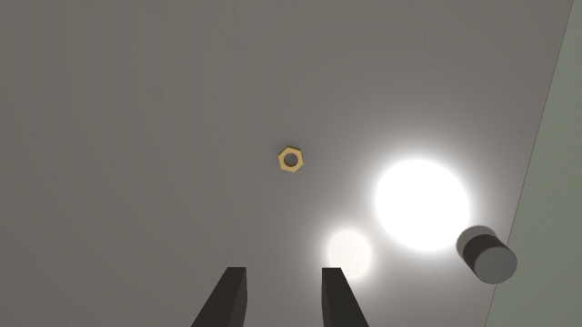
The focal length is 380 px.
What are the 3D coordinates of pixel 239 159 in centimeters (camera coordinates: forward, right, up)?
(32.7, -4.5, 0.4)

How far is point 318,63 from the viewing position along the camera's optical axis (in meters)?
0.304

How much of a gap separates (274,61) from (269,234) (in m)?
0.153

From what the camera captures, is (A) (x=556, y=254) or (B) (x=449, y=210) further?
(A) (x=556, y=254)

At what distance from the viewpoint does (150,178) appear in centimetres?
33.4

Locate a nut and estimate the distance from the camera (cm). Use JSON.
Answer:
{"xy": [294, 165], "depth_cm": 31.8}

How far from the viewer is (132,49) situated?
0.307m

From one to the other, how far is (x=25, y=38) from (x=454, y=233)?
1.312 ft

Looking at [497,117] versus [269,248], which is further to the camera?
[269,248]

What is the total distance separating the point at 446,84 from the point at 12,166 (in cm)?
38.1

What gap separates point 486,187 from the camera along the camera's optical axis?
326mm

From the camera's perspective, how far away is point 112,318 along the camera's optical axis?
14.68 inches

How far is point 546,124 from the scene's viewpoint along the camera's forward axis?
47.87 inches

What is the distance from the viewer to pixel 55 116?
32.3cm

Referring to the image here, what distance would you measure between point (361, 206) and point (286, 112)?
0.106 meters

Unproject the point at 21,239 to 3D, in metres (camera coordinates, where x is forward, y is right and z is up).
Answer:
(0.354, -0.253, -0.071)

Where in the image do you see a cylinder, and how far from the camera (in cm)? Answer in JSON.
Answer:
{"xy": [489, 259], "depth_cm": 31.6}

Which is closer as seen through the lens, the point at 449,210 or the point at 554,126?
the point at 449,210

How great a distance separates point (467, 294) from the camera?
1.156 feet
